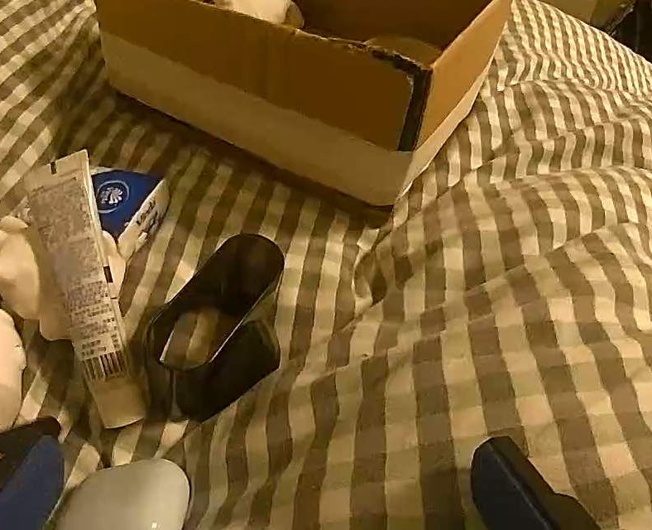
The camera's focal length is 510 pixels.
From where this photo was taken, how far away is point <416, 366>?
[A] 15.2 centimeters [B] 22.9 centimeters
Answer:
A
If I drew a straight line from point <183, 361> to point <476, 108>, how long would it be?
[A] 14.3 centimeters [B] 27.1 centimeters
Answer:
B
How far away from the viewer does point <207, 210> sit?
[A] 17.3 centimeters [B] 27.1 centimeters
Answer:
B
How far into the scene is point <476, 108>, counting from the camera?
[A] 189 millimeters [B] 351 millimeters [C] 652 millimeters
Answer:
B
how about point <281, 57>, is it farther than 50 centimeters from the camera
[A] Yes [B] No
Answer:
B
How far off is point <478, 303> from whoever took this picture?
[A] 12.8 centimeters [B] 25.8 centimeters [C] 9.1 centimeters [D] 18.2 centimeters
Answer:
D
